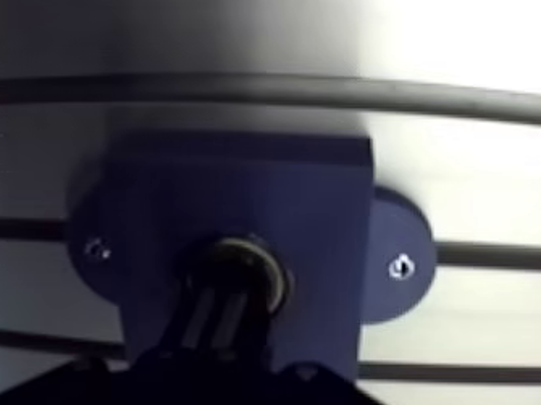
<question>Estimate the distance between the camera and point (438, 149). A rough figure will do.</question>
<answer>About 18cm.</answer>
<question>For this image, determine the depth of point (104, 329). A rough figure will do.</question>
<answer>Around 22cm.</answer>
<question>Along the viewing direction, how far away is point (525, 63)? A rough figure will do.</question>
<answer>About 16cm.</answer>
<question>What is the depth value of point (230, 116)? A rough figure will do.</question>
<answer>18cm, roughly.</answer>
<question>Estimate the camera's range to point (431, 184). A rough figure will do.</question>
<answer>18cm, roughly.</answer>
